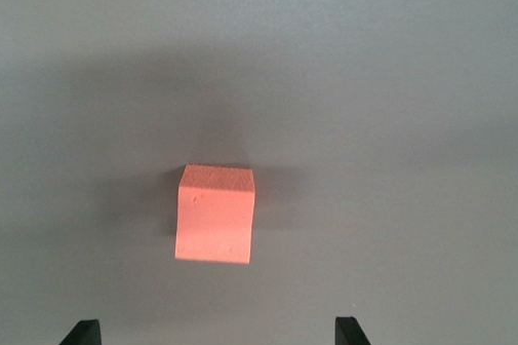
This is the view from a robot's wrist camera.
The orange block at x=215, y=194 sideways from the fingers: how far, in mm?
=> 11mm to the left.
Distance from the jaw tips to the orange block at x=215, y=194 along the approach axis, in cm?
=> About 15.7cm.
